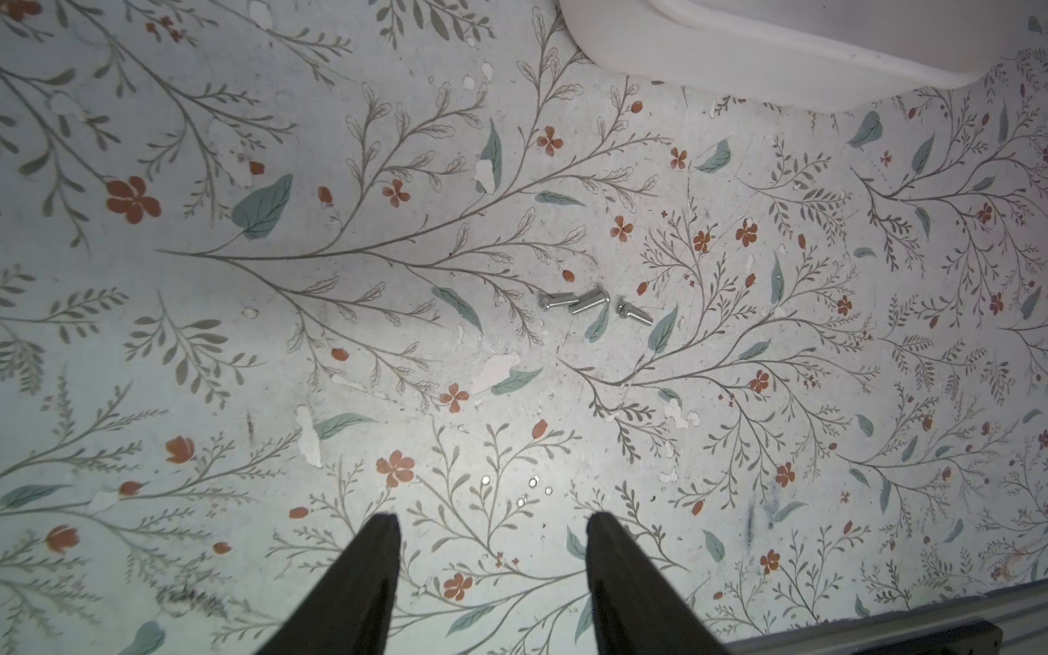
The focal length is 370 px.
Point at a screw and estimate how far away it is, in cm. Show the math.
Location: (598, 296)
Edge pixels: (569, 306), (607, 293)
Size in pixels = sqrt((607 - 569)^2 + (306 - 293)^2) = 40 px
Real size: about 2.3 cm
Distance = focal length * real size / size in pixels = 370 * 2.3 / 40 = 21.3 cm
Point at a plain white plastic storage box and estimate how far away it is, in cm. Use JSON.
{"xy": [824, 55], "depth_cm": 15.7}
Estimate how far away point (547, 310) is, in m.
0.203
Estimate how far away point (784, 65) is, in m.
0.171
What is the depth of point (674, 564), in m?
0.074
